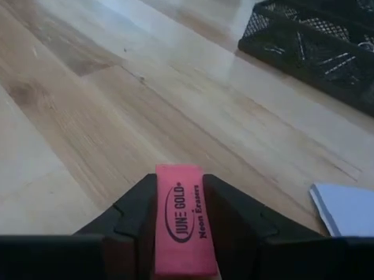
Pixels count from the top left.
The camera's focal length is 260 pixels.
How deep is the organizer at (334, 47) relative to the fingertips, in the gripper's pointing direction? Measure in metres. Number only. 0.097
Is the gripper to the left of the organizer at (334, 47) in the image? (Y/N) Y
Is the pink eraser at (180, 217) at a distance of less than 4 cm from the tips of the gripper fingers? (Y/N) Y
